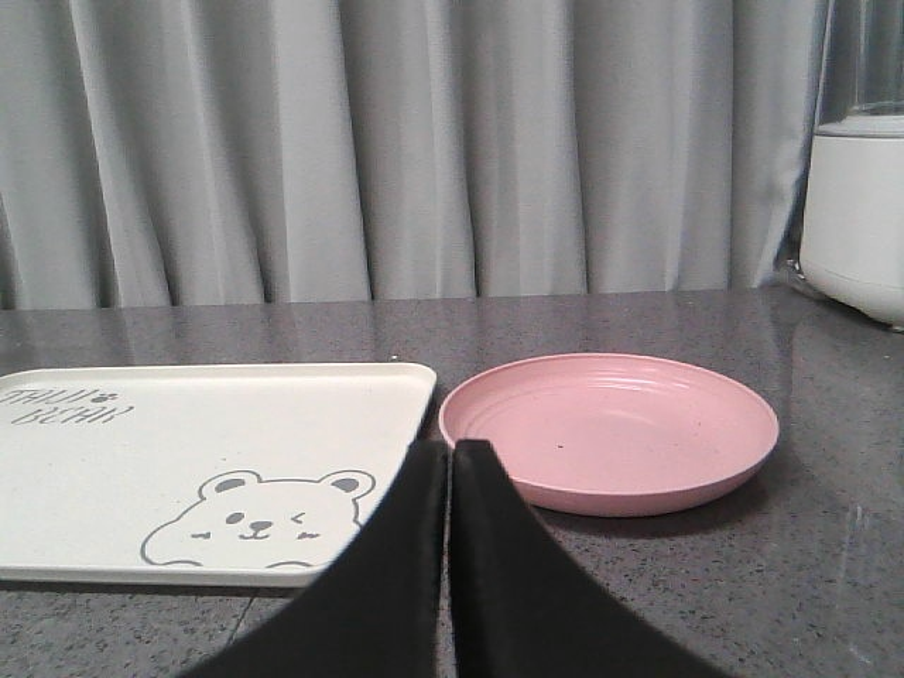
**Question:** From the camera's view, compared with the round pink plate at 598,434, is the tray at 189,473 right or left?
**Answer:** left

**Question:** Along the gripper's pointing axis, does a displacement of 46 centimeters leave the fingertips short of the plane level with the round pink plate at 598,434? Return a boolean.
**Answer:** false

